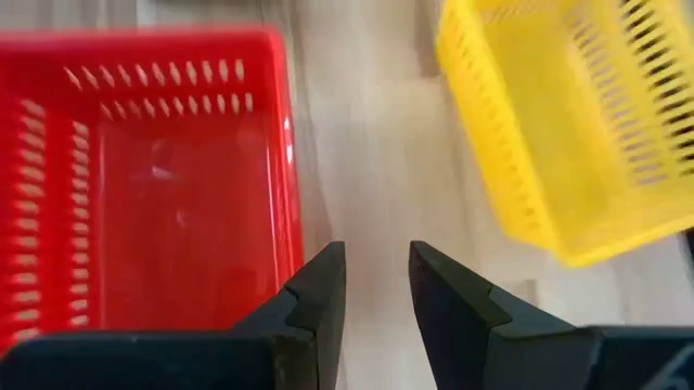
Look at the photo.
nearest pick (the red basket located at column 142, row 174, the yellow basket located at column 586, row 120): the red basket
pixel column 604, row 87 camera depth: 228 mm
pixel column 422, row 125 z distance from camera: 219 mm
